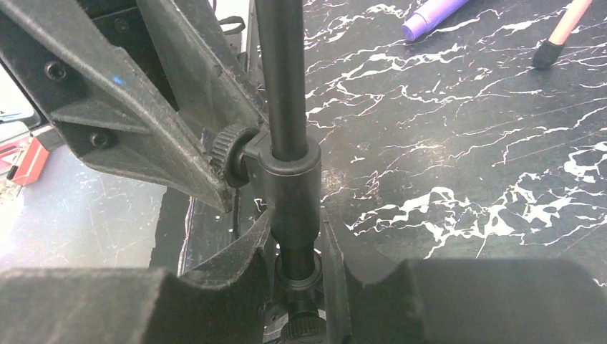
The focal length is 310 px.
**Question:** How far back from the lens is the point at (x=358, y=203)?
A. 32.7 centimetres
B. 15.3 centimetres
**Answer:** A

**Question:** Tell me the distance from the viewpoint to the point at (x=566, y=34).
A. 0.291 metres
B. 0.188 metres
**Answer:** A

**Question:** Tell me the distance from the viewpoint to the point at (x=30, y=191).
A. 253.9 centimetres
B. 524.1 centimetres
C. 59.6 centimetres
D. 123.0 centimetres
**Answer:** C

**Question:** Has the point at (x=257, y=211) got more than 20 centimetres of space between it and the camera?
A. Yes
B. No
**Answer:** A

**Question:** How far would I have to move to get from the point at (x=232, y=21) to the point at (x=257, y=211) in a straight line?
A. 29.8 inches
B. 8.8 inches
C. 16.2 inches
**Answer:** C

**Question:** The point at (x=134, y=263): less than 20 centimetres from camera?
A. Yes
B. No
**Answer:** B

